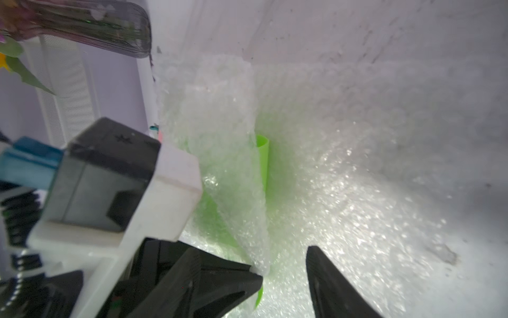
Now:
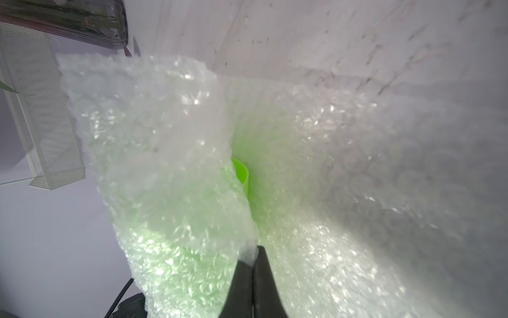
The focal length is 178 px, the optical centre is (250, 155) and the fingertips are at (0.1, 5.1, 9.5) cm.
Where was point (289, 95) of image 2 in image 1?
[306, 72]
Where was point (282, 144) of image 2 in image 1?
[300, 111]
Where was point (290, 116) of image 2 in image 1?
[307, 88]
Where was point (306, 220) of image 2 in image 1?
[320, 169]
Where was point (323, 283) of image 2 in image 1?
[336, 219]
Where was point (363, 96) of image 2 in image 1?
[361, 65]
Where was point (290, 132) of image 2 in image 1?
[307, 100]
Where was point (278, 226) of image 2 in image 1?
[297, 182]
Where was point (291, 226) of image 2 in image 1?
[308, 179]
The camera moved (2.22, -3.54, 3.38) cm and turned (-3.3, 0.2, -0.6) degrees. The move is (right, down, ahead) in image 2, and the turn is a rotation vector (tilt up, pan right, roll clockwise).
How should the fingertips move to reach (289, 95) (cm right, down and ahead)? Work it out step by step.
Match in image 1: (306, 72)
Lens distortion: small, but non-square pixels can throw off triangulation
Depth ~ 10.4 cm
Right of the camera ~ 2.2 cm
Down from the camera ~ -3.3 cm
From the fingertips = (right, down, depth) - fingertips = (2.2, -3.3, 10.4) - (0.1, 5.1, 9.5) = (2.1, -8.4, 0.9) cm
Is that point where the fingertips would close? no
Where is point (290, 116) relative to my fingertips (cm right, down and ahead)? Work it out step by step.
Match in image 1: (307, 88)
Lens distortion: small, but non-square pixels can throw off triangulation
Depth ~ 10.6 cm
Right of the camera = (x - centre x) * depth / focal length = (290 - 250) * 10.6 / 178 = 2.4 cm
Down from the camera = (y - centre y) * depth / focal length = (116 - 155) * 10.6 / 178 = -2.3 cm
From the fingertips = (right, down, depth) - fingertips = (2.4, -2.3, 10.6) - (0.1, 5.1, 9.5) = (2.3, -7.4, 1.1) cm
Is that point where the fingertips would close? no
